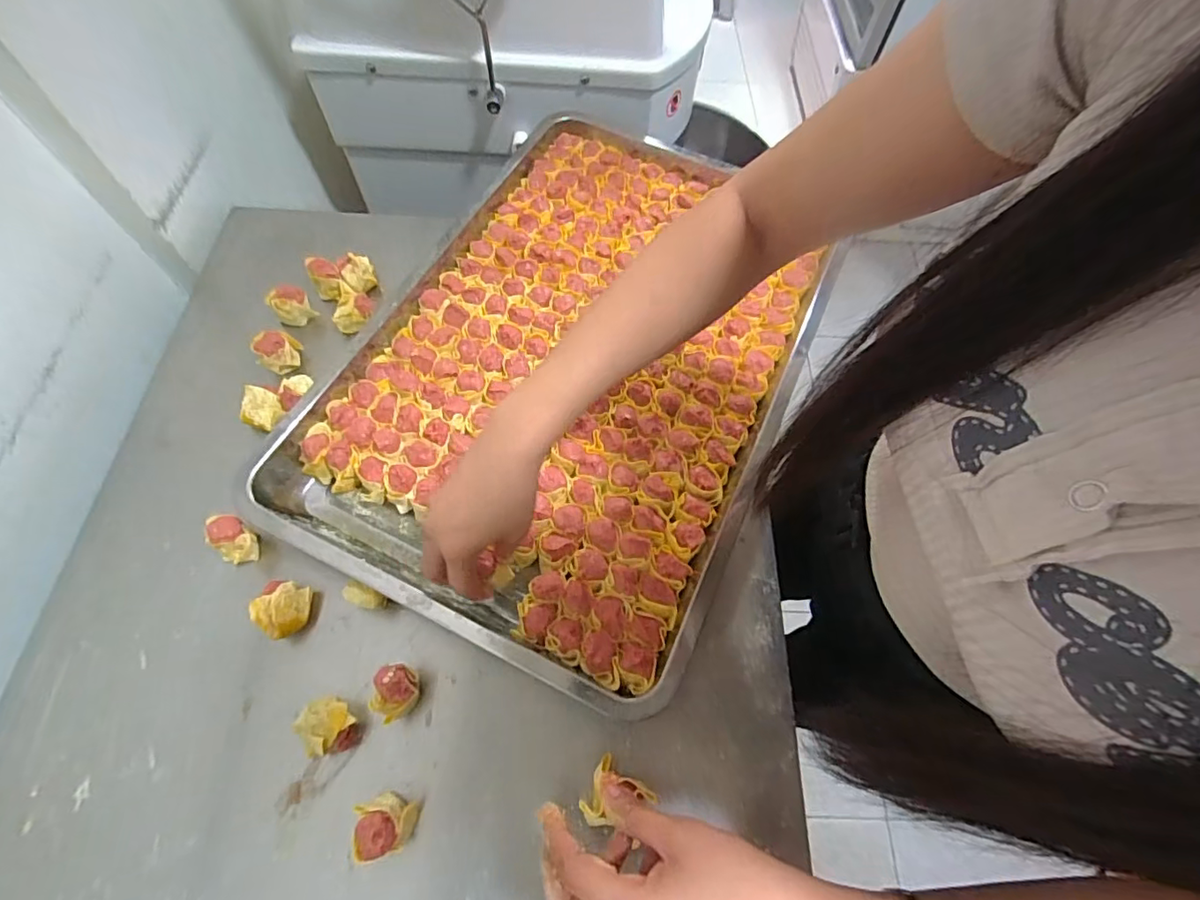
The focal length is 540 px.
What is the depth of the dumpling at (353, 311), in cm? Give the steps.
Opposite edges: (365, 294), (339, 331)
True size ≈ 4.8 cm
Size in pixels = √((365 - 339)² + (331 - 294)²) = 45 px
Distance = focal length × true size / size in pixels = 540 × 4.8 / 45 = 57.6 cm
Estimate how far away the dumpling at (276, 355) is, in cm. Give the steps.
Opposite edges: (250, 349), (302, 349)
True size ≈ 5.2 cm
Size in pixels = 302 - 250 = 52 px
Distance = focal length × true size / size in pixels = 540 × 5.2 / 52 = 54.0 cm
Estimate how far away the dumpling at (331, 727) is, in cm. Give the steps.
Opposite edges: (304, 747), (357, 716)
True size ≈ 4.5 cm
Size in pixels = √((357 - 304)² + (747 - 716)²) = 61 px
Distance = focal length × true size / size in pixels = 540 × 4.5 / 61 = 39.8 cm
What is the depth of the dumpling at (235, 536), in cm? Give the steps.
Opposite edges: (209, 516), (255, 561)
True size ≈ 5.4 cm
Size in pixels = √((255 - 209)² + (561 - 516)²) = 64 px
Distance = focal length × true size / size in pixels = 540 × 5.4 / 64 = 45.6 cm
